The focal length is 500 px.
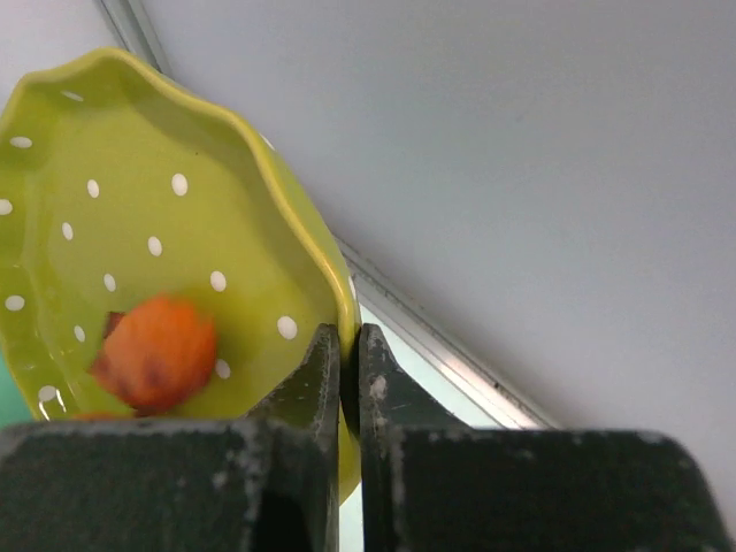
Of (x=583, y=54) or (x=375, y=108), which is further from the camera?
(x=375, y=108)

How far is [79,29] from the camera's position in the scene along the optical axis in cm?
45.8

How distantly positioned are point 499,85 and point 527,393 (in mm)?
341

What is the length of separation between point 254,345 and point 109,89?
0.104m

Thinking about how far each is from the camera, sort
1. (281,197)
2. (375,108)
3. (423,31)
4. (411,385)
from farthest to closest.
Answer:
(375,108)
(423,31)
(281,197)
(411,385)

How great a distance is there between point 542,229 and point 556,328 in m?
0.112

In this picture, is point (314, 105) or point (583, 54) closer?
point (583, 54)

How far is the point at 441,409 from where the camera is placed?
0.275 ft

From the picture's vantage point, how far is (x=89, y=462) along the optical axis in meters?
0.032

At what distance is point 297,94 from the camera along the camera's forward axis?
374 mm

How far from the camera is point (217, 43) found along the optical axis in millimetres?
397

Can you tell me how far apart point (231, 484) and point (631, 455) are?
0.087 ft

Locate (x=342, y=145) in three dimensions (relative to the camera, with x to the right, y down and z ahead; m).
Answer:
(-0.020, -0.102, 0.386)

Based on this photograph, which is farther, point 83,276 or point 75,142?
point 83,276

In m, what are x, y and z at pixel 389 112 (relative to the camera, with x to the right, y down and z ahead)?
(0.013, -0.102, 0.310)

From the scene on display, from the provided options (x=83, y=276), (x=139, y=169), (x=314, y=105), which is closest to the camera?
(x=139, y=169)

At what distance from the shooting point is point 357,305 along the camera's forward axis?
0.134m

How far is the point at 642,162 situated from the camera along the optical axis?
0.212 m

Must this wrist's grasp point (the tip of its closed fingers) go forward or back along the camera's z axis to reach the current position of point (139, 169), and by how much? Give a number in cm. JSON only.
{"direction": "forward", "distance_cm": 2.9}

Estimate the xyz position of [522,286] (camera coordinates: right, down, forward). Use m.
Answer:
(0.112, 0.008, 0.363)

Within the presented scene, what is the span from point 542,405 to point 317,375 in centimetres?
44.1

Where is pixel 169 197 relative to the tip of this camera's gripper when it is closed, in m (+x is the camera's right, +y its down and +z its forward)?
(-0.067, -0.046, 0.026)

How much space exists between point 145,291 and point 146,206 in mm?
36

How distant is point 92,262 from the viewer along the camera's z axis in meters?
0.206

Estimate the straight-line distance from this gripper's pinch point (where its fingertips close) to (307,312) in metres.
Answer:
0.018

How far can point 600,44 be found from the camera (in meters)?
0.185

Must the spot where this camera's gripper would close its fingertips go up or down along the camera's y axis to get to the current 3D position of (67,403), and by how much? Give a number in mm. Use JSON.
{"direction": "down", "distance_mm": 44}
